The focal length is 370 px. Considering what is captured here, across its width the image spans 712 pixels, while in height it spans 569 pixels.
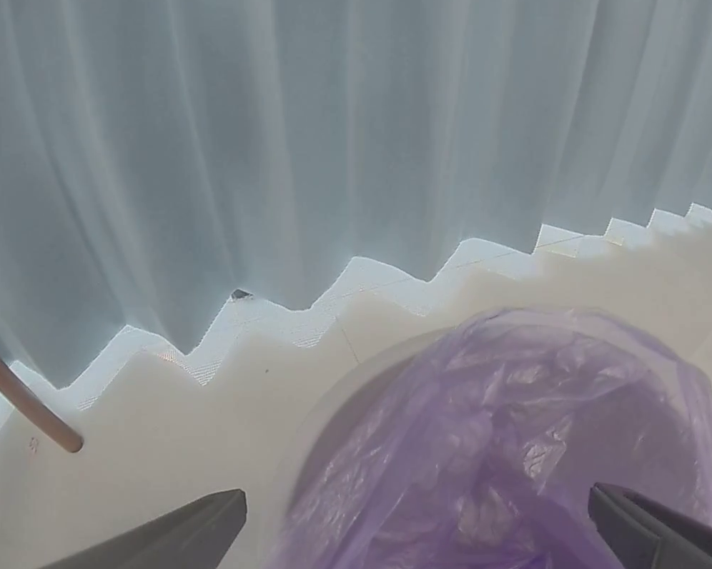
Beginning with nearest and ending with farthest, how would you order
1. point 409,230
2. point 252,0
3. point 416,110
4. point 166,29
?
point 252,0, point 166,29, point 416,110, point 409,230

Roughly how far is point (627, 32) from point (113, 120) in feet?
2.359

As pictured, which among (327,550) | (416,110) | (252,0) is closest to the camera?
(327,550)

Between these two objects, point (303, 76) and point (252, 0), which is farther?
point (303, 76)

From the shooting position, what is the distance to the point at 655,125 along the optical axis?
1.844 feet

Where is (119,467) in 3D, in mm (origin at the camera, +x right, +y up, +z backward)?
(-291, -212, -377)

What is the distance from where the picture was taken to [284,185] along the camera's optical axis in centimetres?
40.2

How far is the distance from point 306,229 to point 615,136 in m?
0.566

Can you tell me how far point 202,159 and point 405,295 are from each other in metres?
0.356

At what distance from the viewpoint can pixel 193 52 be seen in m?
0.355

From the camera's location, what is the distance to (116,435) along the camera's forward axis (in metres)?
0.412

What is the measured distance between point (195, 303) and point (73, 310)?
0.177 meters

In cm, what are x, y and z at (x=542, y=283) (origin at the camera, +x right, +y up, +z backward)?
(32.7, 0.6, -59.8)

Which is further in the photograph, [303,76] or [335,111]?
[335,111]

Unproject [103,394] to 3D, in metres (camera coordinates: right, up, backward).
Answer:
(-0.363, -0.148, -0.462)

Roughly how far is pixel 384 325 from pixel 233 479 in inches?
11.51

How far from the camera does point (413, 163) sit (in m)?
0.465

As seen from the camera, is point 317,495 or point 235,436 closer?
point 317,495

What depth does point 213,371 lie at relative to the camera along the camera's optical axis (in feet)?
1.603

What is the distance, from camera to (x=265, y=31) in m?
0.306

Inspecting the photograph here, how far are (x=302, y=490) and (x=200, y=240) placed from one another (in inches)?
15.78

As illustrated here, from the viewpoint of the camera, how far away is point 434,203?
0.487 m

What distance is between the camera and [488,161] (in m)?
0.564
